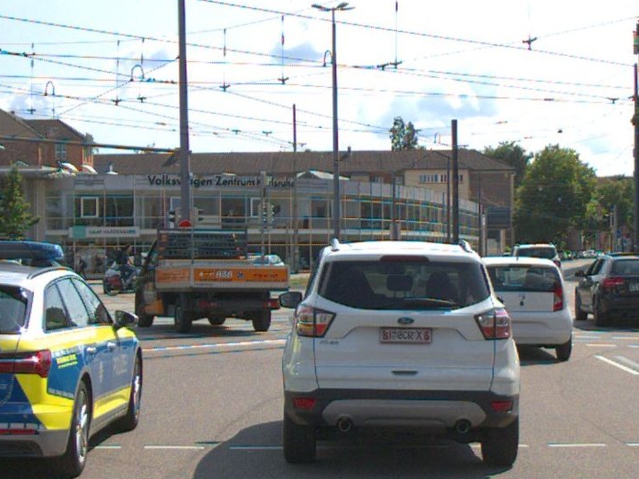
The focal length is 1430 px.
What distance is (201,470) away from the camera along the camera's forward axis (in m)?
10.5

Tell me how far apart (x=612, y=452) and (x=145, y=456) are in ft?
12.5

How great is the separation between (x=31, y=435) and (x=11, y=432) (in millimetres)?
128

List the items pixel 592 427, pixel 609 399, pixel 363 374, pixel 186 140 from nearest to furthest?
pixel 363 374 < pixel 592 427 < pixel 609 399 < pixel 186 140

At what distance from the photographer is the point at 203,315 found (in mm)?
28071

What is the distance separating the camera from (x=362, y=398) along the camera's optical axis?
10079 millimetres

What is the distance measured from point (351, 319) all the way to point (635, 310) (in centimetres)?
1920

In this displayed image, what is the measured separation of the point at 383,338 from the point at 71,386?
220cm

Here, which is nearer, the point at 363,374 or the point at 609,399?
the point at 363,374

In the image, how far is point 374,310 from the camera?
33.2 feet

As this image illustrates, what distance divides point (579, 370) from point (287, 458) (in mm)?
9508

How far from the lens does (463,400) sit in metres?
10.1

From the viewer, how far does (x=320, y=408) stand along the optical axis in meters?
10.1

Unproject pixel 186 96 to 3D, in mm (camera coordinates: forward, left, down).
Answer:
(56455, 5234, -5368)

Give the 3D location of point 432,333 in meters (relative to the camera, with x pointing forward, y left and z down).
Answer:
(10.16, -0.81, 0.63)

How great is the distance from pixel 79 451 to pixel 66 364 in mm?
812

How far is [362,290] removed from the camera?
1023cm

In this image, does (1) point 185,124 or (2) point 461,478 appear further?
(1) point 185,124

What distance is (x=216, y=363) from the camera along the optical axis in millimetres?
20319

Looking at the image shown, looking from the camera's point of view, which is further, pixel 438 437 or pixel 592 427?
pixel 592 427

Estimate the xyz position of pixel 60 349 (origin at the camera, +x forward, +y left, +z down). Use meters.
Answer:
(9.61, 1.73, 0.70)

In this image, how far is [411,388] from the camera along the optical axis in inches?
396

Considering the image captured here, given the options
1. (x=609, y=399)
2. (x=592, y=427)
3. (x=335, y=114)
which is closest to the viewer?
(x=592, y=427)
